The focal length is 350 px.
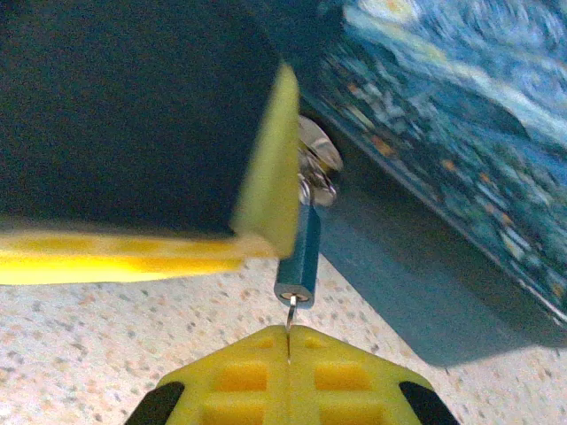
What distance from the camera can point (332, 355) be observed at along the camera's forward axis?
74 mm

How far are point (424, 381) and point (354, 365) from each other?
0.014 metres

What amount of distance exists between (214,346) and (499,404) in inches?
4.42

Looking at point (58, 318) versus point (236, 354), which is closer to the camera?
point (236, 354)

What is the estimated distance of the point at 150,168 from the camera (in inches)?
1.80

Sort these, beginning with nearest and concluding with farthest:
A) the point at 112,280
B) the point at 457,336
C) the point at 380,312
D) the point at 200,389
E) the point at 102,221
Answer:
1. the point at 102,221
2. the point at 200,389
3. the point at 112,280
4. the point at 457,336
5. the point at 380,312

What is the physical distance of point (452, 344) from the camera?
125 millimetres

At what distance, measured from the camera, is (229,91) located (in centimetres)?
5.6

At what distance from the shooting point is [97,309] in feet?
0.457

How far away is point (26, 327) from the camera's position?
0.440ft

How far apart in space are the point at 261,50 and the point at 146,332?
0.118 meters

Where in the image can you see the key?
(290, 317)

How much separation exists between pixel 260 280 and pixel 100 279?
0.076 metres

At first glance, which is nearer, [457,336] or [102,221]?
[102,221]

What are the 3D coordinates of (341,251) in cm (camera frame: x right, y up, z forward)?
(2.3, -1.4, 14.4)

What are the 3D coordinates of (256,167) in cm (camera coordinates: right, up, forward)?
(-0.5, 0.8, 5.9)

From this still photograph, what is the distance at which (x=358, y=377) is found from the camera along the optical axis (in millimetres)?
71

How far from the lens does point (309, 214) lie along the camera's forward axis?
0.334 feet
